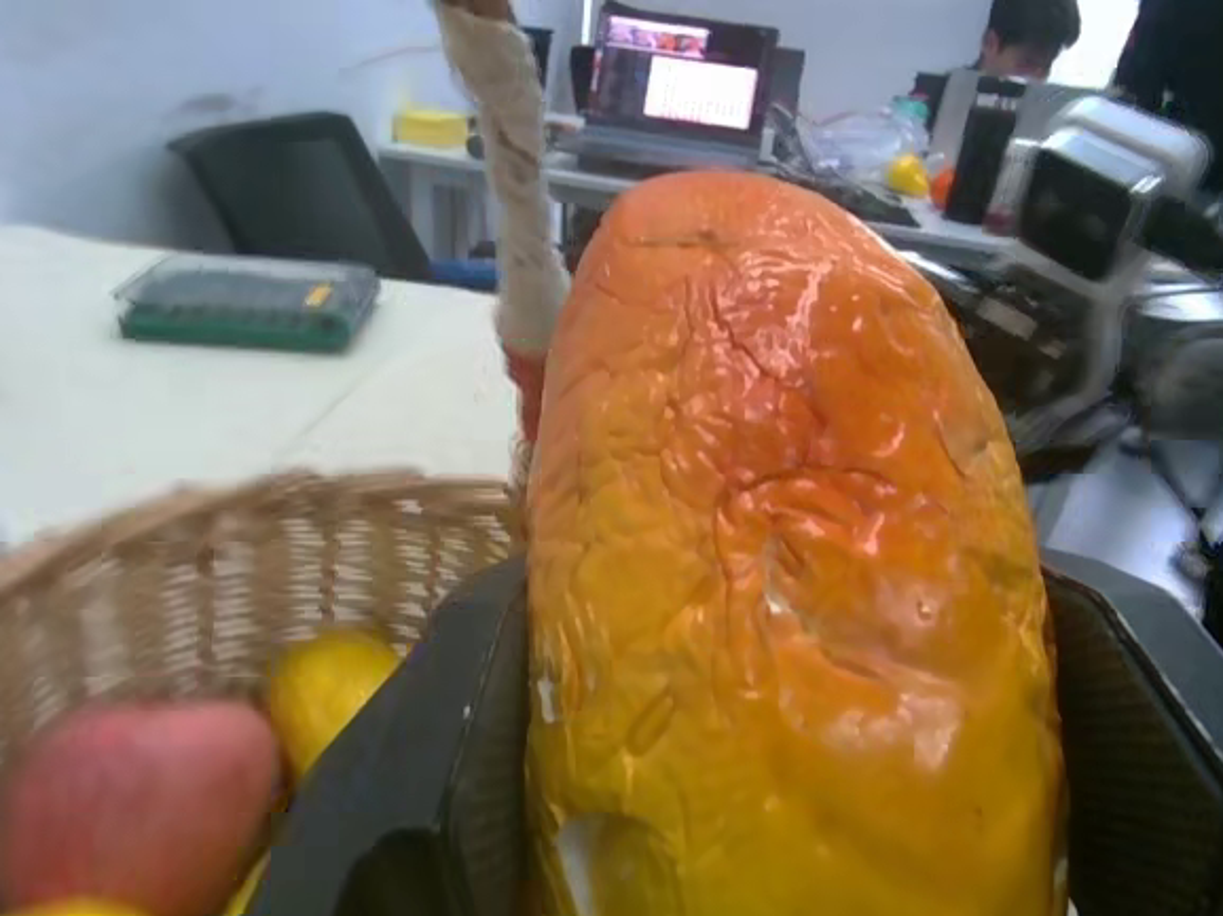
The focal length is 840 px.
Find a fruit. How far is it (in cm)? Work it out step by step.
Pixel: (331, 675)
Endpoints: (279, 733), (366, 632)
Size in the image = sqrt((366 - 279)^2 + (733 - 632)^2) = 133 px
Real size ≈ 3.8 cm
Distance = focal length * real size / size in the image = 840 * 3.8 / 133 = 24.0 cm
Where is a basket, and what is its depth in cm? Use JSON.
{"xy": [180, 593], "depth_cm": 22.7}
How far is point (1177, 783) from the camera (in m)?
0.061
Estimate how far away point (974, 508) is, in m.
0.073
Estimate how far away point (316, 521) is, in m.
0.246
